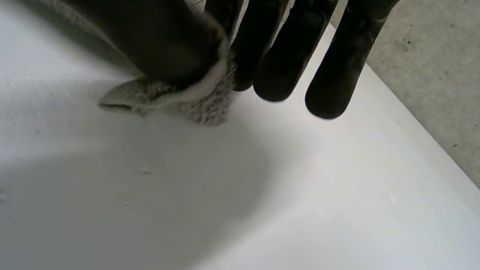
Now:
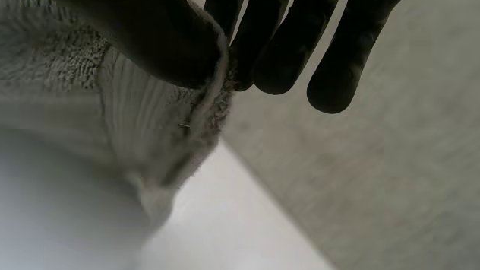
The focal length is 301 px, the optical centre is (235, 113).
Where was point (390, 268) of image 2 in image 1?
out of view
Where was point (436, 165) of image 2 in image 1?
out of view
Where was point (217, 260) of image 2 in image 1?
[408, 193]
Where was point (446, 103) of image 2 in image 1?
out of view
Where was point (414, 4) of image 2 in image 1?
out of view
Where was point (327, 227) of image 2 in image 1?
out of view
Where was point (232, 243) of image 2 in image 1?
[418, 178]
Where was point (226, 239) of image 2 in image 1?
[409, 170]
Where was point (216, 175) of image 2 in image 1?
[375, 96]
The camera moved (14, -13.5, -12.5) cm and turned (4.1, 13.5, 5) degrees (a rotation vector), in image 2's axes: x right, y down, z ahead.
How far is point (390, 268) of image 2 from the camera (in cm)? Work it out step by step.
Same point in image 1: out of view, so can't triangulate
Estimated depth ≈ 61.1 cm
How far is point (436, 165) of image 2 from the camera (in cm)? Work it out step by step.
Same point in image 1: out of view, so can't triangulate
Estimated depth ≈ 56.3 cm
